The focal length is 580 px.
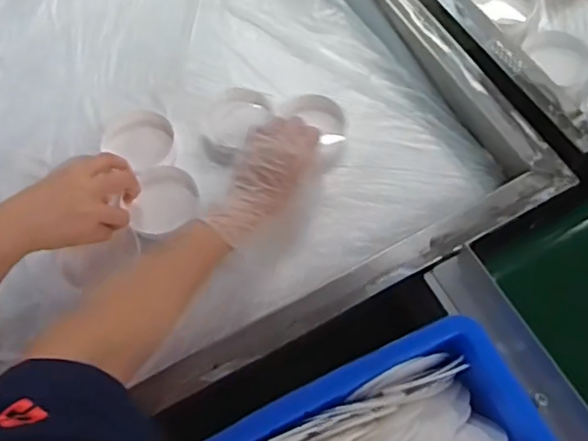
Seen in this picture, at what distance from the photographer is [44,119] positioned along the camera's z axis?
657mm

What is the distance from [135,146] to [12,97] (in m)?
0.18

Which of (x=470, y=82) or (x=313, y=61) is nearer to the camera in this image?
(x=470, y=82)

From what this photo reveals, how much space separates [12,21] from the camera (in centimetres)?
73.4

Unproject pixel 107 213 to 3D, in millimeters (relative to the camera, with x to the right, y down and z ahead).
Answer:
(-174, -6, 541)

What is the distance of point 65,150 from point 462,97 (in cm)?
43.4

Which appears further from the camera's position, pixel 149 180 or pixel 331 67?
pixel 331 67

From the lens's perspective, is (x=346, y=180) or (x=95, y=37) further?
(x=95, y=37)

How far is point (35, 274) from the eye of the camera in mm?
558

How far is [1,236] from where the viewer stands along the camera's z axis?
48.3 cm

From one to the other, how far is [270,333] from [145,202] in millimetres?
200

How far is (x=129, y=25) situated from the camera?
716mm

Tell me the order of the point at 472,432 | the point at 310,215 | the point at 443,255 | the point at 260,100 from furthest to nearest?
the point at 260,100 > the point at 310,215 > the point at 443,255 > the point at 472,432

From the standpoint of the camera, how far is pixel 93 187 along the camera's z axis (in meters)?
0.54

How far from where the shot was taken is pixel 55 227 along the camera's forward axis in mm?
510

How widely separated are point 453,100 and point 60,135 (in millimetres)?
435

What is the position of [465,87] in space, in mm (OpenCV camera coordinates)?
(181, -140, 608)

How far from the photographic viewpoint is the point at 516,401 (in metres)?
0.45

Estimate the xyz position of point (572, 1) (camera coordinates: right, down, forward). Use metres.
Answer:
(0.335, -0.265, 0.698)

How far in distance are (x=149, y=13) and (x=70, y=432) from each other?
58.2cm

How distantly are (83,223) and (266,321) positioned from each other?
18.9 centimetres

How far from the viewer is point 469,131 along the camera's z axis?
2.028 feet

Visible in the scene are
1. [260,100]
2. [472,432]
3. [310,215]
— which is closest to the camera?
[472,432]
